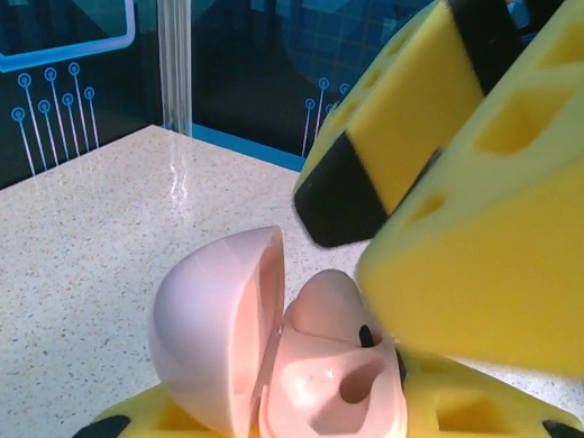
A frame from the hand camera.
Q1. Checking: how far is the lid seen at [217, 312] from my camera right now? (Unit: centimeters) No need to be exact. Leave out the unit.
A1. 6

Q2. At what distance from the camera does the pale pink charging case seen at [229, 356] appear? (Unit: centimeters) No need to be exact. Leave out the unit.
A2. 5

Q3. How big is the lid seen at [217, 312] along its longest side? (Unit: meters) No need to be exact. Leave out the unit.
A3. 0.03

